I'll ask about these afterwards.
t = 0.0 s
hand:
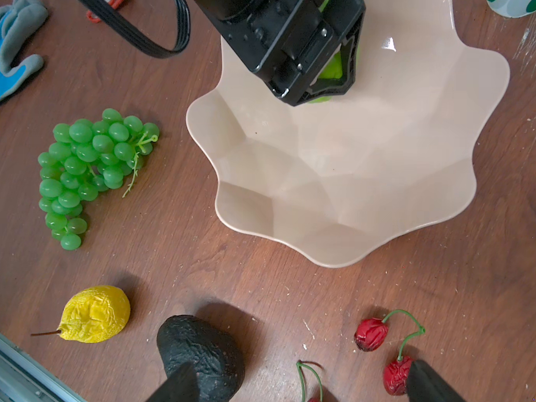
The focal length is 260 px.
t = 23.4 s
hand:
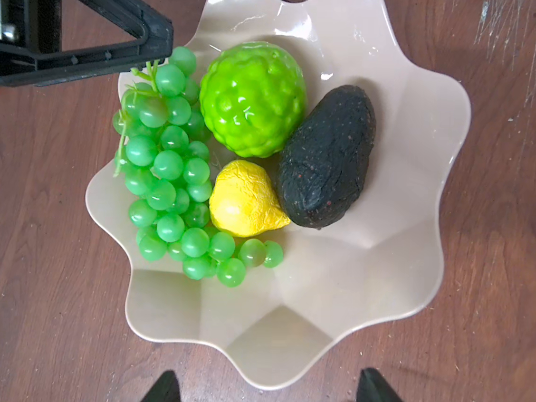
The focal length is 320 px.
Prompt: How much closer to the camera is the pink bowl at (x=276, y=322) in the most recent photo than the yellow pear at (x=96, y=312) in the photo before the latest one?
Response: 4.5 cm.

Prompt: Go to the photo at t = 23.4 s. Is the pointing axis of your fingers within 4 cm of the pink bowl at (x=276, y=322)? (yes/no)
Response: No.

